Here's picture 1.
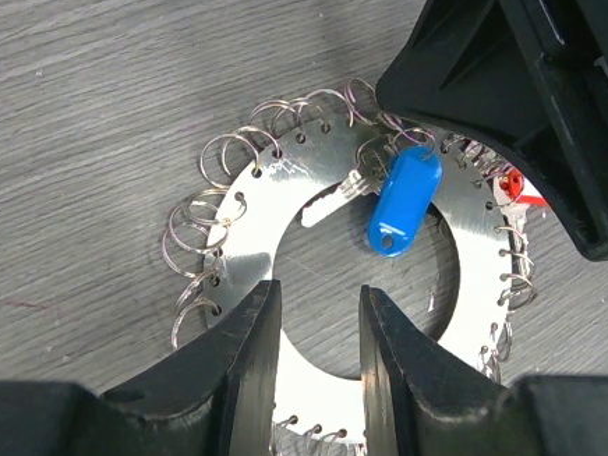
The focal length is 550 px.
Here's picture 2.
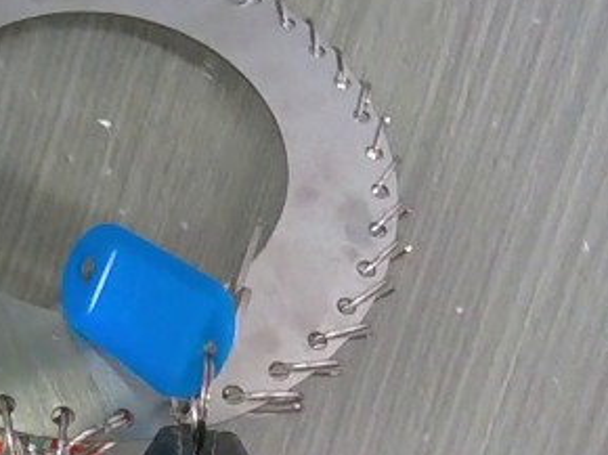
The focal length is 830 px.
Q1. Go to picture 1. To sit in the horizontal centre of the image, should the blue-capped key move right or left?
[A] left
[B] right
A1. A

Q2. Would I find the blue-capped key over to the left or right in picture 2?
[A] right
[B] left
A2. B

